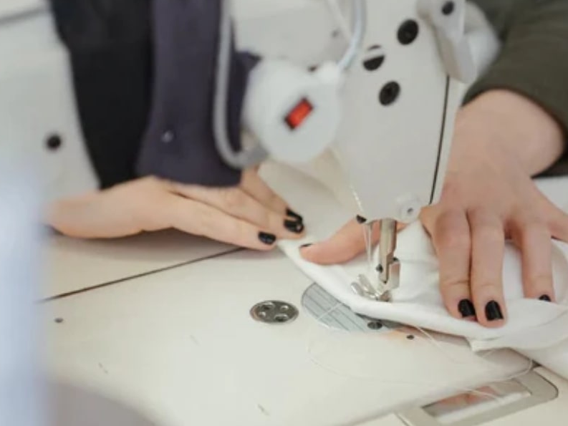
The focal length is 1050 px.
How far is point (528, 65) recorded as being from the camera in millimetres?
889

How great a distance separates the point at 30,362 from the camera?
414 millimetres

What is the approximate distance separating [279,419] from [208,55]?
240 mm

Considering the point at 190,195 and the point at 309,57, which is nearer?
the point at 309,57

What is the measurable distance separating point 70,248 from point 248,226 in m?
0.14

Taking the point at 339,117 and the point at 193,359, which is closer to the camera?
the point at 339,117

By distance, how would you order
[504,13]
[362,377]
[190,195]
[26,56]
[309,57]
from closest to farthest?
[26,56] → [309,57] → [362,377] → [190,195] → [504,13]

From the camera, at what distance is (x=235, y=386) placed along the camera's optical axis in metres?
0.63

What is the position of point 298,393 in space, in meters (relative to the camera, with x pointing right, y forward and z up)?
(0.01, 0.62, -0.11)

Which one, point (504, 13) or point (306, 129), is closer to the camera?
point (306, 129)

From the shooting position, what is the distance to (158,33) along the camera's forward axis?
444mm

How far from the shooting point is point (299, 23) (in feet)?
1.60

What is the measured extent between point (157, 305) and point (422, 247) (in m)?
0.19

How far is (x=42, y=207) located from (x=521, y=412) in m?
0.31

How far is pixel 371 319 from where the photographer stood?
27.4 inches

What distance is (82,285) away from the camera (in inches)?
29.4

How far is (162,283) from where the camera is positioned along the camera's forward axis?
0.75 m

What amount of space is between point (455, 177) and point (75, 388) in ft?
1.06

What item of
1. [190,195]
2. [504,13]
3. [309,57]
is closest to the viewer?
[309,57]

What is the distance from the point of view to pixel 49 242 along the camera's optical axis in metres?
0.77

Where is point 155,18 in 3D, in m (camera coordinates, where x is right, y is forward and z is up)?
(-0.05, 0.44, 0.08)

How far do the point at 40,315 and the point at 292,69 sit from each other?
152 mm

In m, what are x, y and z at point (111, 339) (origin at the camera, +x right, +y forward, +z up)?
(-0.11, 0.68, -0.08)
